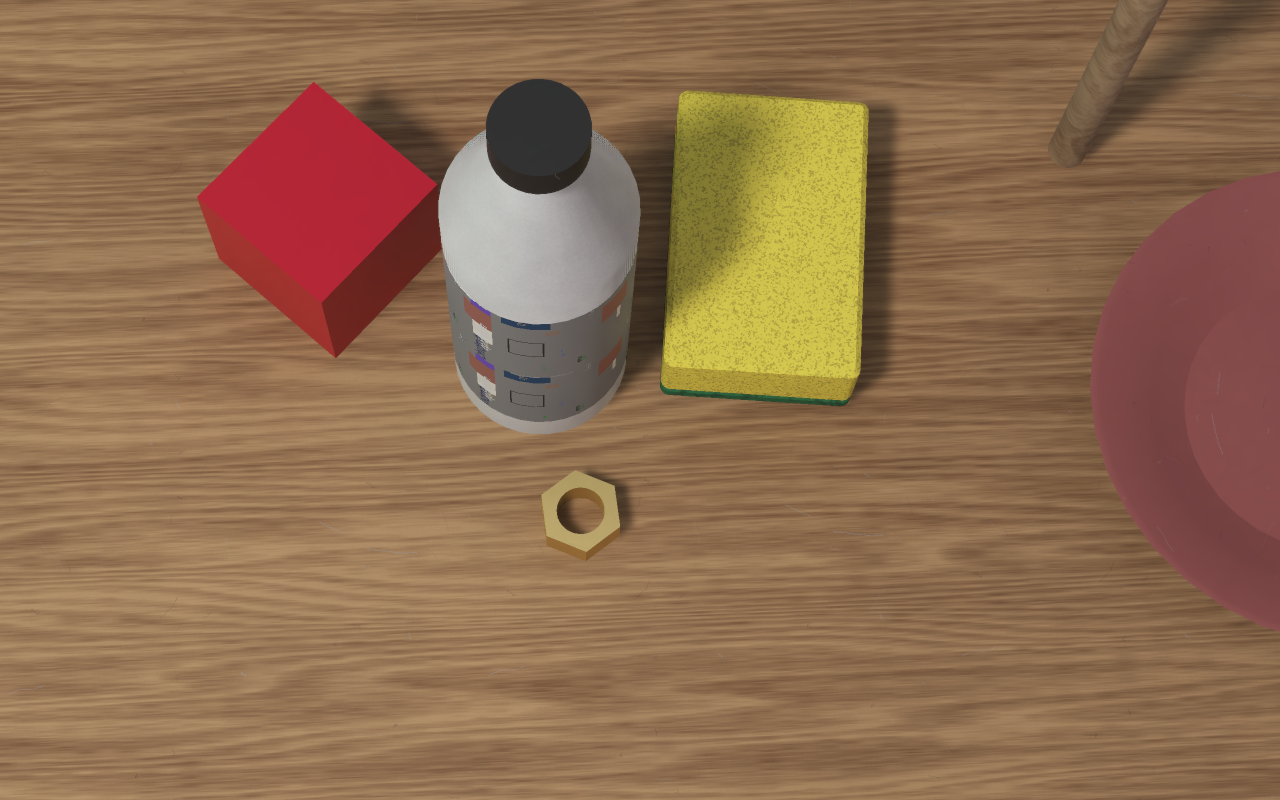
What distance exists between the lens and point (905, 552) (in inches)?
33.01

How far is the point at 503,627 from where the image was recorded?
0.825 m

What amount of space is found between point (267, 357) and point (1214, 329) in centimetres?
34.2

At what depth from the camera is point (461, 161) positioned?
719mm

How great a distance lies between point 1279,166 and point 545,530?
0.309 m

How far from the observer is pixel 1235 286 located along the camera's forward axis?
867mm

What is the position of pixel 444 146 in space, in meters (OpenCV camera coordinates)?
(-0.072, -0.094, 0.880)

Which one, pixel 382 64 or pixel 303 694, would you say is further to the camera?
pixel 382 64

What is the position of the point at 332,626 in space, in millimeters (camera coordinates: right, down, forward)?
(-106, 78, 823)

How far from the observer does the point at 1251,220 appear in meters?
0.864

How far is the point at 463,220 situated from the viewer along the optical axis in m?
0.711

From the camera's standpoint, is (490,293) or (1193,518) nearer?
(490,293)

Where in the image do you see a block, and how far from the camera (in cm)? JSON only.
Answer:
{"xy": [323, 219], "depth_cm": 80.7}

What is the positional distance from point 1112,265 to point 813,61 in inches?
5.32

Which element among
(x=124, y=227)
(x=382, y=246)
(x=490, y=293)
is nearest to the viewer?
(x=490, y=293)

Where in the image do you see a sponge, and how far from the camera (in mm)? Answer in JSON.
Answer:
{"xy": [765, 249], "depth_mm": 835}

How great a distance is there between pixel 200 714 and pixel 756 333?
0.757 feet

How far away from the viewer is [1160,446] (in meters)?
0.844

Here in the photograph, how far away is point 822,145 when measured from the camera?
0.848 metres
